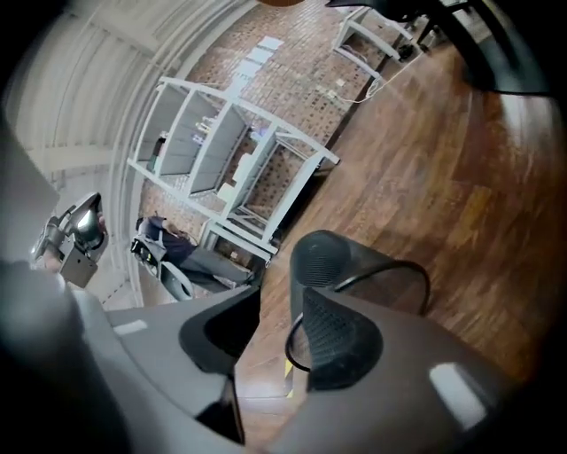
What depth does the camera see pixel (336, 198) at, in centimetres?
67.2

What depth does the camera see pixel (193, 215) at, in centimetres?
164.6

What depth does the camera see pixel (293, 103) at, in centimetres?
121.2

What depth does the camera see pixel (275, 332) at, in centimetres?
50.5

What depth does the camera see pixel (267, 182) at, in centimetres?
152.9

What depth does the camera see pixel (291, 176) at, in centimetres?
149.9

